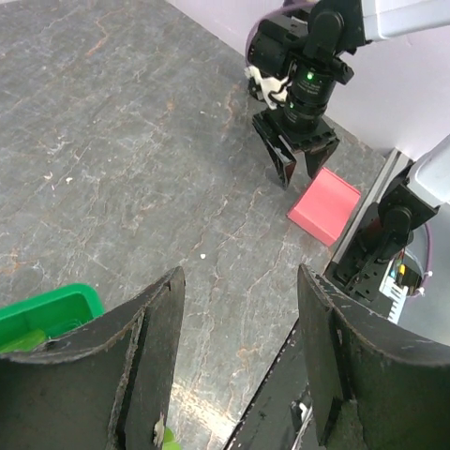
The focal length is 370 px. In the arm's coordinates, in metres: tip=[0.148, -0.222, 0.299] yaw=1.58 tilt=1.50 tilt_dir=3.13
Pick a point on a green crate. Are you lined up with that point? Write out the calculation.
Green crate: at (46, 316)
Where the gripper would land if lowered straight down: (152, 403)
Error right in the image ~ -0.114 m
Error up in the image ~ 0.063 m
Image right, in the arm's axes = (cos(yaw), sin(yaw)) = (cos(1.58), sin(1.58)) = (-0.009, 1.000)
Image up, in the arm's axes = (-sin(yaw), cos(yaw)) = (-1.000, -0.009)
Move = error right * image right + error up * image up = -0.114 * (-0.009, 1.000) + 0.063 * (-1.000, -0.009) = (-0.062, -0.115) m
Goal = tip + move = (0.148, -0.222) + (-0.062, -0.115) = (0.086, -0.337) m
Length of the move = sqrt((-0.062)**2 + (-0.115)**2) = 0.131 m
Lined up (within 0.02 m)? 0.131 >= 0.02, so no
